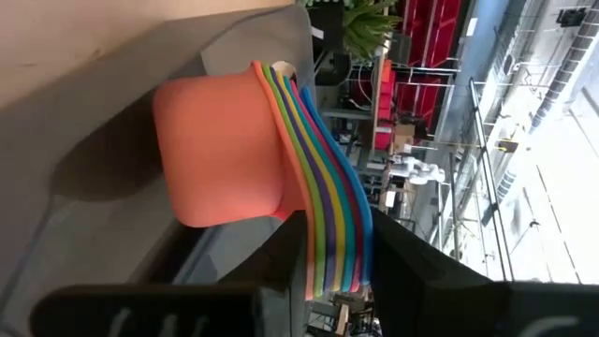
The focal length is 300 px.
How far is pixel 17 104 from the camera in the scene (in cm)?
11.4

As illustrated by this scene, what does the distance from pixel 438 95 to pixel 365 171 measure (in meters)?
1.85

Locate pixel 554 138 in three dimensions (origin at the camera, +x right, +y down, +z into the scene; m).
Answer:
(3.116, -0.394, 3.705)

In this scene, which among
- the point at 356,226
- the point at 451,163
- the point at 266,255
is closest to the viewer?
the point at 266,255

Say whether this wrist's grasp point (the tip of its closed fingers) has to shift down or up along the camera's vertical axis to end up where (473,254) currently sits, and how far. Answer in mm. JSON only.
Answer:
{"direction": "down", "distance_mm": 1171}

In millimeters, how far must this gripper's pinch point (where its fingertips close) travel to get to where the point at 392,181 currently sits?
3477

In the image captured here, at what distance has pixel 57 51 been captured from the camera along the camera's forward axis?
125 mm

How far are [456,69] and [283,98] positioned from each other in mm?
4719

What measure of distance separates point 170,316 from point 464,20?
4.55 metres

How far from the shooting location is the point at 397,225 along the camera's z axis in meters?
0.09

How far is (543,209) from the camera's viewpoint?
11.907 feet

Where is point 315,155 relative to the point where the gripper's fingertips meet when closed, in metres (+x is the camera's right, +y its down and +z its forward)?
(-0.005, -0.024, 0.013)

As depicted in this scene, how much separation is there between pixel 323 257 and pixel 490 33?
5.06 m

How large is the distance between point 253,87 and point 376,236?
0.296 ft

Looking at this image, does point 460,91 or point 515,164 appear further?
point 460,91

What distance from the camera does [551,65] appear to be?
370.1 centimetres

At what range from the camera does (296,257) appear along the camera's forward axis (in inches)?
2.73

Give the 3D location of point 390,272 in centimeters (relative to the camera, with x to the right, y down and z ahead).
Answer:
(2.1, 2.5, 7.2)

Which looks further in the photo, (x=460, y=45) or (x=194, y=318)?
(x=460, y=45)

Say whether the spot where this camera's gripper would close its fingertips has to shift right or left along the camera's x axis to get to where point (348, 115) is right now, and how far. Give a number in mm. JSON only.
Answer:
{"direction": "right", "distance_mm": 538}

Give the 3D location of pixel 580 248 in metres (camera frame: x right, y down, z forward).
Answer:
(2.827, 0.796, 3.050)

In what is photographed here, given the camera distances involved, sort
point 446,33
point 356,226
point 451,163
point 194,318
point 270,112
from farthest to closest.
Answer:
point 451,163 > point 446,33 > point 270,112 > point 356,226 > point 194,318

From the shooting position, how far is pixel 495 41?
4116 millimetres

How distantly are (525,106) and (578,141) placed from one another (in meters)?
0.90

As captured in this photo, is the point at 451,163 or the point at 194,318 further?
the point at 451,163

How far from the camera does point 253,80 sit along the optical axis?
0.462 ft

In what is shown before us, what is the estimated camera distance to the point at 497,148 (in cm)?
440.2
